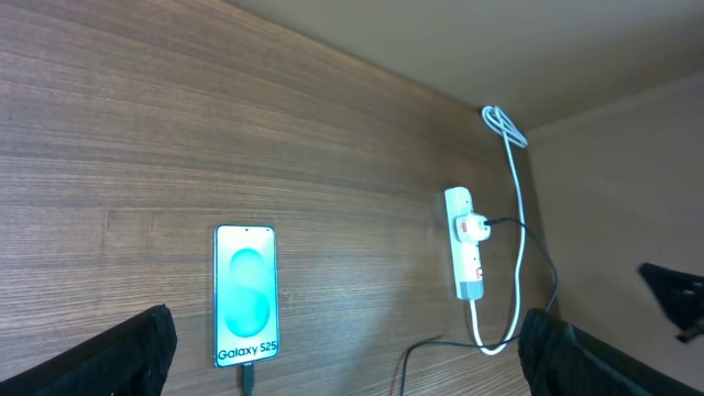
The phone sits on which side of the fingers, left or right? Tell me briefly. Looks like left.
the depth at the phone (cm)? Round it. Tell me briefly. Depth: 38 cm.
